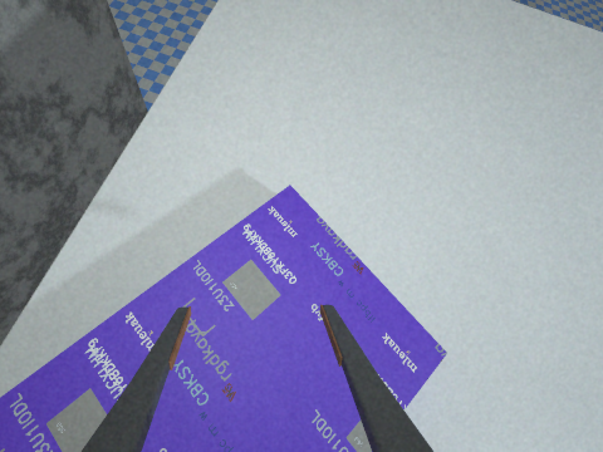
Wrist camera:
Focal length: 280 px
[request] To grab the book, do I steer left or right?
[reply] left
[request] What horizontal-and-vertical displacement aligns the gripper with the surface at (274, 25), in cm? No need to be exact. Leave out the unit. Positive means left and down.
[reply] -2, -20
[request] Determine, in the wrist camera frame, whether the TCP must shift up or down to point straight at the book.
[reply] down
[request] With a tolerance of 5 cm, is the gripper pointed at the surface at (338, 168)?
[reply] Nope.
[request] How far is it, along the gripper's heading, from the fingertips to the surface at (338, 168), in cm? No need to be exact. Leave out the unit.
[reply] 14
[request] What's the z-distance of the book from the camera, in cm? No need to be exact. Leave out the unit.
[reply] 18
